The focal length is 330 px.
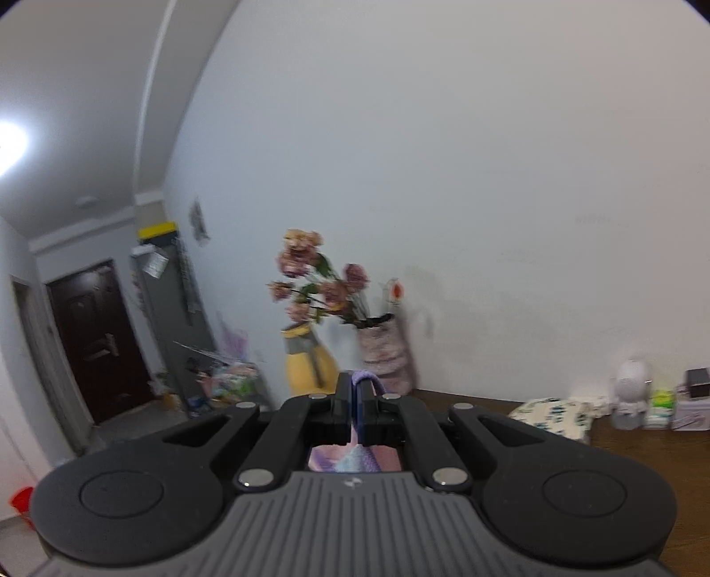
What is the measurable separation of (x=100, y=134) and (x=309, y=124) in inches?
83.25

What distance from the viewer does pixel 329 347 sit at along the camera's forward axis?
1272 millimetres

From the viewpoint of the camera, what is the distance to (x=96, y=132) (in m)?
1.72

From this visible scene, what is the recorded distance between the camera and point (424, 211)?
2.543 feet

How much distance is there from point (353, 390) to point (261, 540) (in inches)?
3.10

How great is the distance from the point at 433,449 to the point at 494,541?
0.093ft

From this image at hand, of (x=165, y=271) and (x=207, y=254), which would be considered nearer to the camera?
(x=207, y=254)

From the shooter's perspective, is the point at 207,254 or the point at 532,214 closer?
the point at 532,214

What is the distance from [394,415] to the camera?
9.4 centimetres

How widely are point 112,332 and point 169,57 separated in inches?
139.66

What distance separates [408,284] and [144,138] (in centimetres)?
258.3

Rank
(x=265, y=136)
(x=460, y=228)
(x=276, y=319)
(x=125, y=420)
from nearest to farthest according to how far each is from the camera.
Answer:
(x=460, y=228) < (x=265, y=136) < (x=276, y=319) < (x=125, y=420)

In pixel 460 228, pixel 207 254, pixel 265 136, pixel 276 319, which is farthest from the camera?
pixel 207 254

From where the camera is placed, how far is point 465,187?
668 millimetres

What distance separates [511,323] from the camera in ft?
2.24

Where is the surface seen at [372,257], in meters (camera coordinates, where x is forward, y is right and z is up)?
(0.963, 0.050, 0.127)

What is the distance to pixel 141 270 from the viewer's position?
2.54m

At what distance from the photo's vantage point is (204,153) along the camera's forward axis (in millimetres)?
1827

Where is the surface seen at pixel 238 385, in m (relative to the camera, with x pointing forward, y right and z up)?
(1.894, -0.714, -0.514)

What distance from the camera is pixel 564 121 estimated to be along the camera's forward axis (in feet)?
1.48

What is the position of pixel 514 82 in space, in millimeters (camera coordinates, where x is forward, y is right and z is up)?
(490, 309, 425)

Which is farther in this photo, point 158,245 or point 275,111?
point 158,245

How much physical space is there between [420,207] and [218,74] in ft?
5.01
